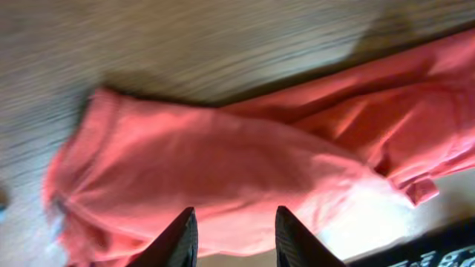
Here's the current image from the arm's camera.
1. How far should you strafe to line up with the red cloth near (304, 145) (cm)? Digits only. Positive means right.
+4.3
